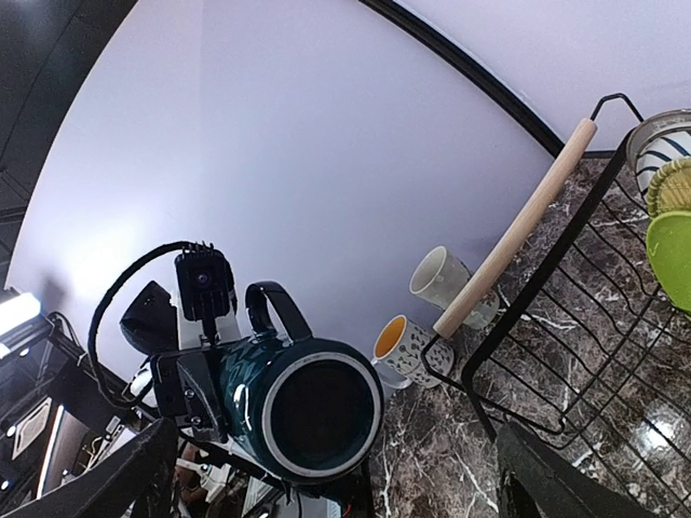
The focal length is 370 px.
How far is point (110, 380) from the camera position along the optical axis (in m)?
0.77

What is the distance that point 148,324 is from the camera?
30.4cm

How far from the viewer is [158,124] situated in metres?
0.65

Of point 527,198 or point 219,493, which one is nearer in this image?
point 527,198

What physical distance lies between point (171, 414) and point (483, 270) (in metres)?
0.28

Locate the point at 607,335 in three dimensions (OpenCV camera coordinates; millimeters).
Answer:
(316, 88, 344)

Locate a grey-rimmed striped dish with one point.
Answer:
(661, 146)

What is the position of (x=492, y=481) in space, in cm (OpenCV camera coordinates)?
(18.9, 26.7, 36.2)

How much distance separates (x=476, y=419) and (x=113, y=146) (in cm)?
82.3

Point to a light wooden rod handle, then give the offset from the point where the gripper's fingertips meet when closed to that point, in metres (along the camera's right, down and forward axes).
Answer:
(518, 227), offset (0.158, -0.080, 0.200)

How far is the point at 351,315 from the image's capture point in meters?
0.74

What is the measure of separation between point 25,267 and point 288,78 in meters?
0.77

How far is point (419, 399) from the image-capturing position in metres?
0.62

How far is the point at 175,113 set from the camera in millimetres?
642

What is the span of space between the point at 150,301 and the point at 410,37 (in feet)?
2.14

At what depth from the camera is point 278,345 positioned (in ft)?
0.63

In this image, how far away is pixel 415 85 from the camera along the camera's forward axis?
0.65 metres

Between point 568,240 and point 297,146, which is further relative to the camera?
point 297,146

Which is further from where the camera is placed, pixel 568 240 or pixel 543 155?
pixel 543 155
